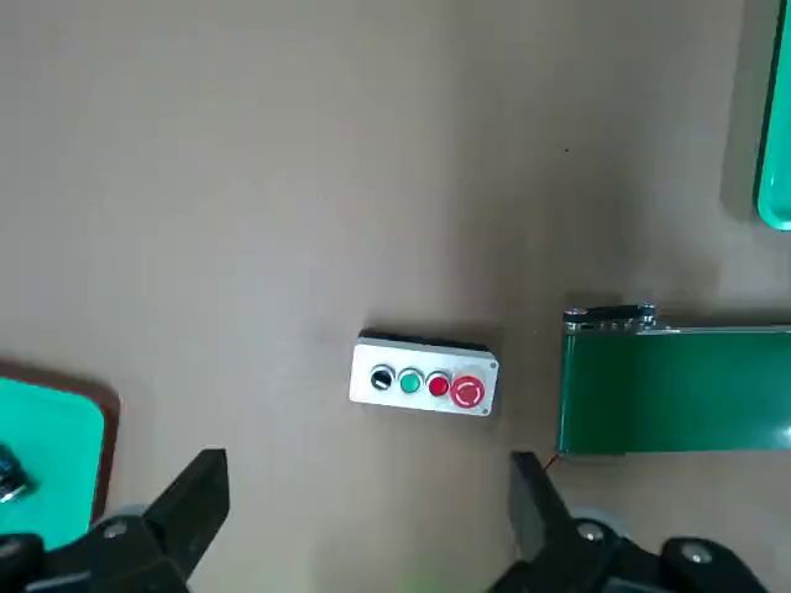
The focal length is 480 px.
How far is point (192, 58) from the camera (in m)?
0.557
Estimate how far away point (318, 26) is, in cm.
55.2
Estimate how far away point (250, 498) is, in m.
0.662
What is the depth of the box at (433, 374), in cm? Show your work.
True size ≈ 17.1 cm
Edges: (351, 364), (495, 383)
Size in pixels = √((495 - 351)² + (383 - 364)²) = 145 px
Depth = focal length · true size / size in pixels = 480 · 17.1 / 145 = 56.6 cm
